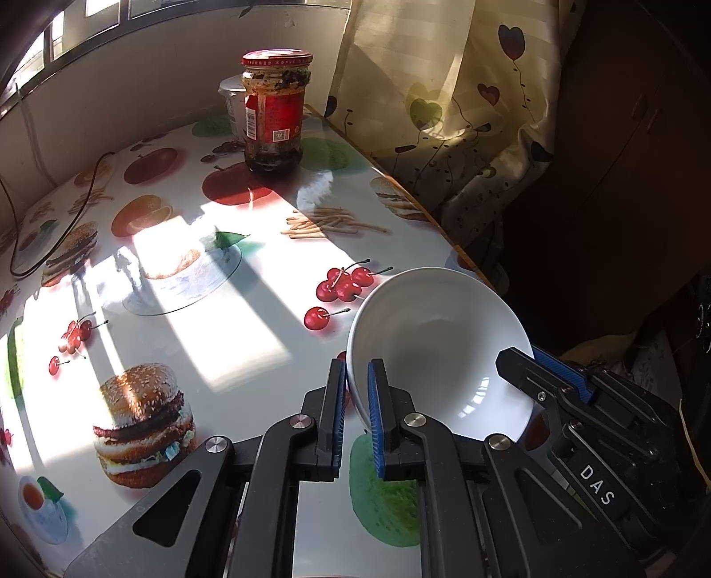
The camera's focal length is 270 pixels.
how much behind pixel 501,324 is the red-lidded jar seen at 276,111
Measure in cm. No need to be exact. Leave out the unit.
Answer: 5
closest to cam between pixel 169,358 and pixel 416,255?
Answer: pixel 169,358
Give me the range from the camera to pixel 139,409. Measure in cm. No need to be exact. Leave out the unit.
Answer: 13
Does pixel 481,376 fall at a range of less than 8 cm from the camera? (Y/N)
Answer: N
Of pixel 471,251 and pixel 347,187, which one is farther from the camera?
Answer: pixel 471,251
